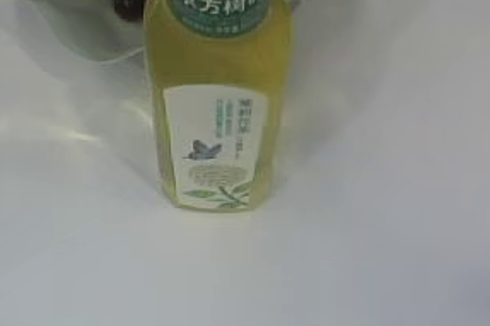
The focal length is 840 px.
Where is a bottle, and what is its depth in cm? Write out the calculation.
Location: (219, 21)
Opposite edges: (147, 46), (291, 46)
Span in pixels = 291 − 147 = 144 px
Physical span ≈ 5.8 cm
Distance from the camera = focal length × physical span / span in pixels = 840 × 5.8 / 144 = 33.8 cm
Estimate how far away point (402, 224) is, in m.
0.471
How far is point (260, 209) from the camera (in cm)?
46.3
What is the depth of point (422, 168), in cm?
48.6
